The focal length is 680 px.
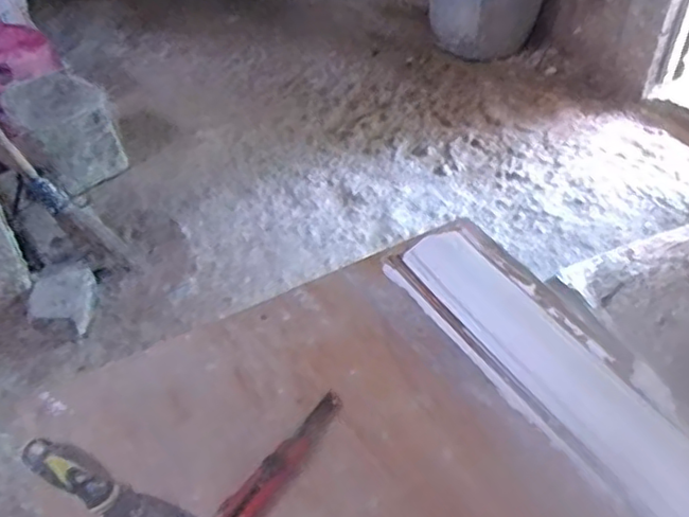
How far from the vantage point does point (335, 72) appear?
108.31 inches

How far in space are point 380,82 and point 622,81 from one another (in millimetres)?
963

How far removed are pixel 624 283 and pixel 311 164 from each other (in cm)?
109.3

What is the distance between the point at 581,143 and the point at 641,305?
2.430 feet

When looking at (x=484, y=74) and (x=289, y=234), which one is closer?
(x=289, y=234)

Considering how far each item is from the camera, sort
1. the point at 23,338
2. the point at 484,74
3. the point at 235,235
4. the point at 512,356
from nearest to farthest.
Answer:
the point at 512,356
the point at 23,338
the point at 235,235
the point at 484,74

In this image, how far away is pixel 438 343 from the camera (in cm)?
77.0

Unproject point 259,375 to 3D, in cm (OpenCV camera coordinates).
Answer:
(-9.4, 12.9, 75.0)

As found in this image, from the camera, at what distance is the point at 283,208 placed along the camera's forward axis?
2.147 metres

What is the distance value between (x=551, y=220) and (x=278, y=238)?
0.892 m

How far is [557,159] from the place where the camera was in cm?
236.8

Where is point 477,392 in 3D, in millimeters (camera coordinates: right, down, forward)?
(145, 146, 726)

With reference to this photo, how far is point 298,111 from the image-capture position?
2.589m

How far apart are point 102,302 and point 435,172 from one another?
1.160 m

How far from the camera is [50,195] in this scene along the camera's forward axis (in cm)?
173.7

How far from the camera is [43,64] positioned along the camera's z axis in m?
2.318

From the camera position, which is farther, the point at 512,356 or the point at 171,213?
the point at 171,213

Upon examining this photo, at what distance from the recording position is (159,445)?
0.690 meters

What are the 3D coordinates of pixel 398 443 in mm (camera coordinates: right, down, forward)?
(55, 188, 684)

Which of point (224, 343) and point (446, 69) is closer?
point (224, 343)

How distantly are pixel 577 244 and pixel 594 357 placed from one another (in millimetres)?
1498

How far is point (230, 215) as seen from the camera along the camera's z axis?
2151mm

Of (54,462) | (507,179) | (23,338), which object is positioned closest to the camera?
(54,462)
